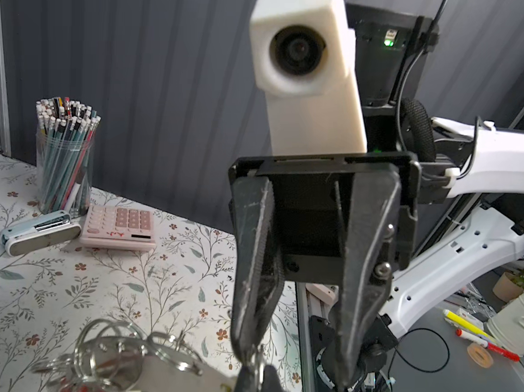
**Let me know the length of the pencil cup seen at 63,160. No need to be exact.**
19 centimetres.

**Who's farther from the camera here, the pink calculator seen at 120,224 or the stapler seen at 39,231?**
The pink calculator.

